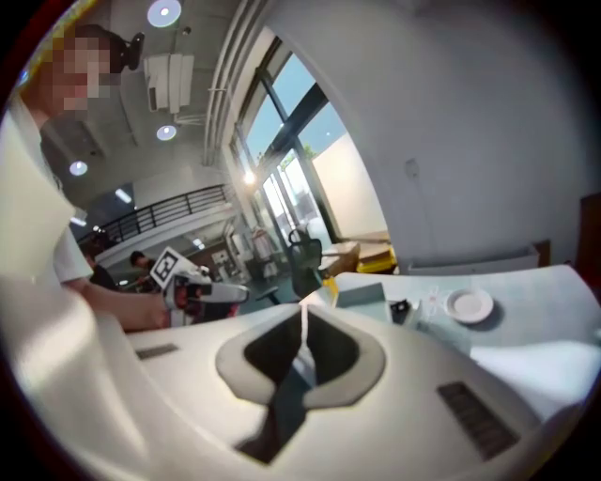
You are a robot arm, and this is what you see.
- In this image, which is closer: the surface at (415, 242) or the surface at (202, 119)?
- the surface at (415, 242)
- Does the surface at (297, 163) sit beyond the 5 m mark from the camera?
- no
- distance from camera to the surface at (175, 234)?
- 3.65 m
- Estimate how far the surface at (275, 239) lies from the surface at (191, 212) in the physical scene.
- 3.33 m
- Which lies at the greater depth: the surface at (191, 212) or the surface at (253, 164)?
- the surface at (191, 212)
- Give me the range from the camera to the surface at (275, 239).
- 3.75 m
- Estimate, in the real 3D scene, the distance from the surface at (297, 163) to the surface at (415, 242).
- 2.03 m
- I'm wondering how far the surface at (175, 234) is from the surface at (253, 164).
- 3.34 m
